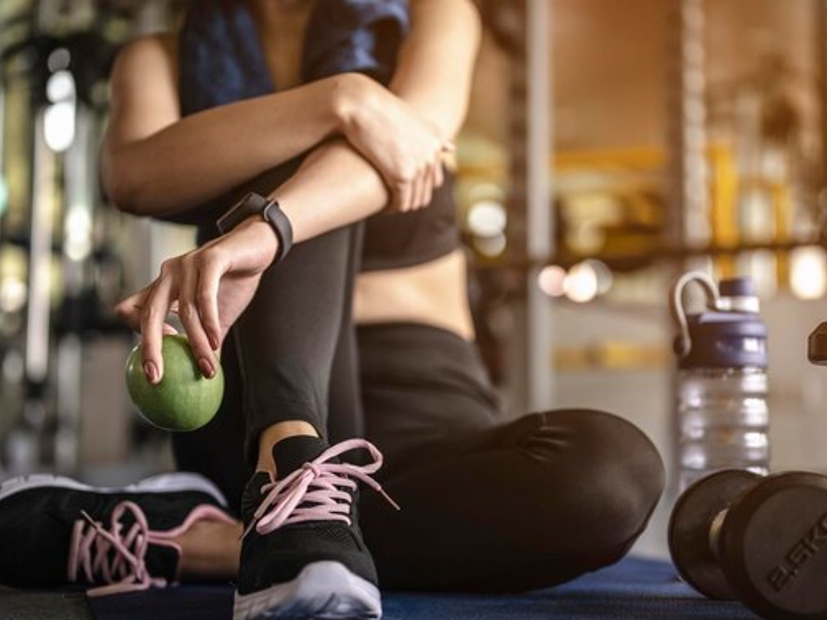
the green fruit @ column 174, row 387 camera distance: 4.0 feet
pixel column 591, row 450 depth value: 4.5 feet
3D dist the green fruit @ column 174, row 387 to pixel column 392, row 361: 1.1 feet
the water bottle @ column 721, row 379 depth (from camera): 5.7 feet
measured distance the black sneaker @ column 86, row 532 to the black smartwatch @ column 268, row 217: 1.2 feet
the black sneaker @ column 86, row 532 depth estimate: 4.9 feet
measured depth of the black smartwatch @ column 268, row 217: 4.2 feet
